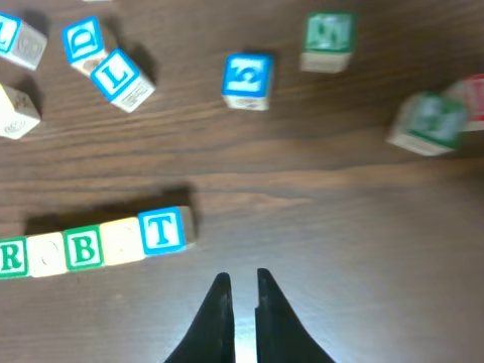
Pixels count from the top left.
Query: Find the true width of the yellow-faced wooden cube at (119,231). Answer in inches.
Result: Roughly 1.1 in
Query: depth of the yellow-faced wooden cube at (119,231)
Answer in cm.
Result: Roughly 23.2 cm
